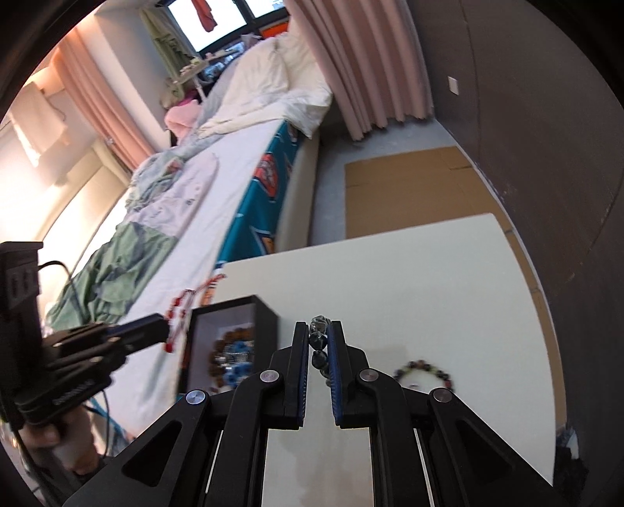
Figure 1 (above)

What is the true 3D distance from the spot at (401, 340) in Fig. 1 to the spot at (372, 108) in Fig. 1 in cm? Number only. 151.3
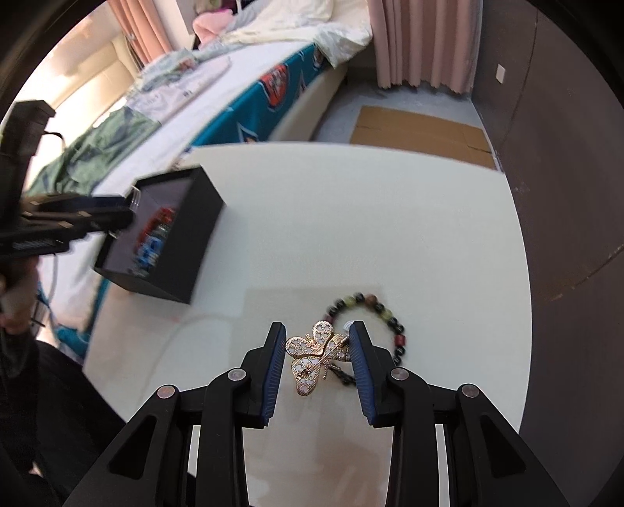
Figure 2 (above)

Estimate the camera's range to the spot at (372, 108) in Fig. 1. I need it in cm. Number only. 125.0
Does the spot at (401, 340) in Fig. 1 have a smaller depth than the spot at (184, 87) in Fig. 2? yes
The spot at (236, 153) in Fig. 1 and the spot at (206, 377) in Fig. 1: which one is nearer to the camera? spot at (206, 377) in Fig. 1
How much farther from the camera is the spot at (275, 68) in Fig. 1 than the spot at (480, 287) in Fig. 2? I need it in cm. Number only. 91.9
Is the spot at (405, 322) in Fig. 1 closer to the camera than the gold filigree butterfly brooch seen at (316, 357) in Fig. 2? no
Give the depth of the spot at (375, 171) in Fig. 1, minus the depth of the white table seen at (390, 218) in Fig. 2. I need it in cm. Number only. 95.8
